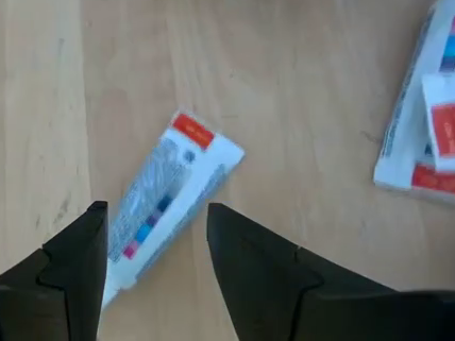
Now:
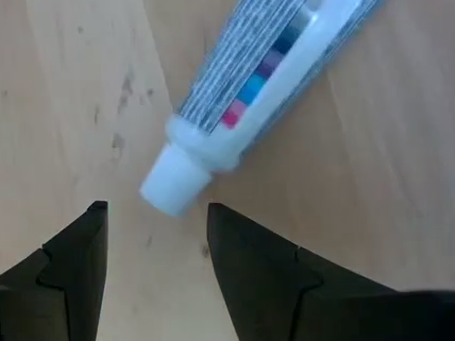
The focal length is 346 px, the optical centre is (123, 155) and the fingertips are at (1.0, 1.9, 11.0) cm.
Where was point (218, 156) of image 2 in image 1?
[121, 278]
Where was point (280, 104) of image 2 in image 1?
[160, 245]
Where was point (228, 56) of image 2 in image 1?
[130, 208]
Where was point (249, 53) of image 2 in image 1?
[142, 210]
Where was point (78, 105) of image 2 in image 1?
[25, 211]
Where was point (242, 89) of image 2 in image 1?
[137, 233]
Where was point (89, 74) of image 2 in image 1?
[39, 191]
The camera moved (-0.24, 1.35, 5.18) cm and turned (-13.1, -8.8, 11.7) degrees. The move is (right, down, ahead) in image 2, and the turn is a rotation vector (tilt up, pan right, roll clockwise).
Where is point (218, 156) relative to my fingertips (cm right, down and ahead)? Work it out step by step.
In image 1: (121, 278)
Lens distortion: small
Without the rotation = (121, 278) rotated by (13.1, 8.8, -11.7) degrees = (189, 188)
Shift in y = 188 − 156 = 32 px
Pixels from centre = 188 − 155 = 33 px
Depth = (focal length × move down − pixels from centre × move ahead) ÷ shift = (346 × 1.35 − 33 × 5.18) ÷ 32 = (467.1 − 170.94) ÷ 32 = 296.16 ÷ 32 = 9.3 cm
Right of the camera = (x − centre x) × depth ÷ focal length = (218 − 123) × 9.3 ÷ 346 = 2.6 cm
Down from the camera = (y − centre y) × depth ÷ focal length = (156 − 155) × 9.3 ÷ 346 = 0.0 cm
From the fingertips = (right, down, depth) − fingertips = (2.6, 0.0, 9.3) − (1.0, 1.9, 11.0) = (1.6, -1.9, -1.7) cm
Between the fingers? no
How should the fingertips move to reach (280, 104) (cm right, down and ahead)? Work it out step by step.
In image 1: (160, 245)
Lens distortion: small
Without the rotation = (160, 245) rotated by (13.1, 8.8, -11.7) degrees = (223, 151)
Shift in x = 223 − 280 = -57 px
Pixels from centre = 223 − 123 = 100 px
Depth = (focal length × move right − pixels from centre × move ahead) ÷ shift = (346 × (-0.24) − 100 × 5.18) ÷ (-57) = (-83.04 − 518) ÷ (-57) = -601.04 ÷ (-57) = 10.5 cm
Right of the camera = (x − centre x) × depth ÷ focal length = (280 − 123) × 10.5 ÷ 346 = 4.8 cm
Down from the camera = (y − centre y) × depth ÷ focal length = (104 − 155) × 10.5 ÷ 346 = -1.5 cm
From the fingertips = (right, down, depth) − fingertips = (4.8, -1.5, 10.5) − (1.0, 1.9, 11.0) = (3.8, -3.4, -0.5) cm
Between the fingers? no
